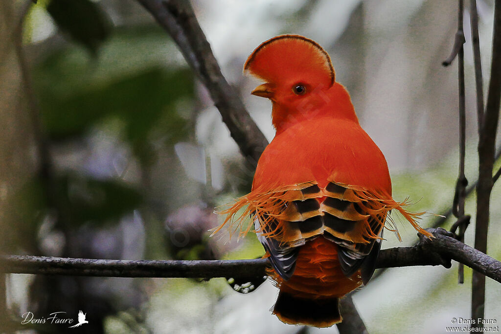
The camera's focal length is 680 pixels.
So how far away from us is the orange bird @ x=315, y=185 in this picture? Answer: 0.563 m.
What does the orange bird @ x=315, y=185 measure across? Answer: 0.143 m.
